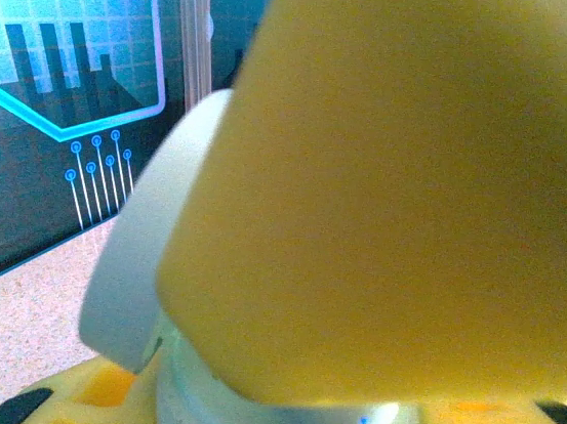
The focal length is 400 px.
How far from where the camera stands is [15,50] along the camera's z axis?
485 mm

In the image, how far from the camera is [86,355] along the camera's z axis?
16.24 inches

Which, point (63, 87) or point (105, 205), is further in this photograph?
point (105, 205)

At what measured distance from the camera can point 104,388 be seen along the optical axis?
0.07m

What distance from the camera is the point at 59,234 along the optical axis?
610mm

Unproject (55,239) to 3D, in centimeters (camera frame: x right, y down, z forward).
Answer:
(-34.7, 4.1, 60.5)

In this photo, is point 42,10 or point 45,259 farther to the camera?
point 45,259

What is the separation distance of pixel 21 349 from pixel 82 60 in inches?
15.40

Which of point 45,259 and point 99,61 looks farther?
point 99,61

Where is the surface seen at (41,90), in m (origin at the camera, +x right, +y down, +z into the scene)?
(-0.324, -0.163, 0.527)

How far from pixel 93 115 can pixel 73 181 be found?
0.11 m

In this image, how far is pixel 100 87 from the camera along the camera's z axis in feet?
1.98

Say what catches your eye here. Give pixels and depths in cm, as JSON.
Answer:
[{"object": "whitish round case", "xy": [265, 422], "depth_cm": 5.1}]

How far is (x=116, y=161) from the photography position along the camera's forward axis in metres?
0.67

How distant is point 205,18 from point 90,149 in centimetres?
30.5

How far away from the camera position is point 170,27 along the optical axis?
0.69 meters

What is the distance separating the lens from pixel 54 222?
0.60 meters

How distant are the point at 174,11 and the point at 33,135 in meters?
0.33
